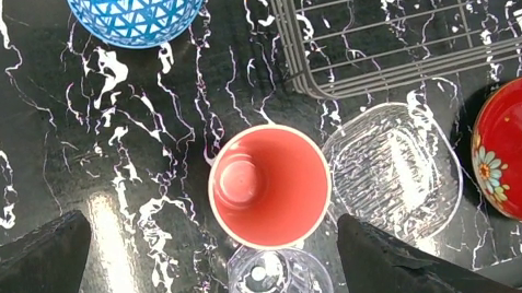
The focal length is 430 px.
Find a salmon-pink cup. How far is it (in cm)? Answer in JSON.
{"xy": [268, 176], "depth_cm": 41.6}
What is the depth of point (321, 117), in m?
0.435
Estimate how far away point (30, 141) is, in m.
0.401
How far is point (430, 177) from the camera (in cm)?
44.8
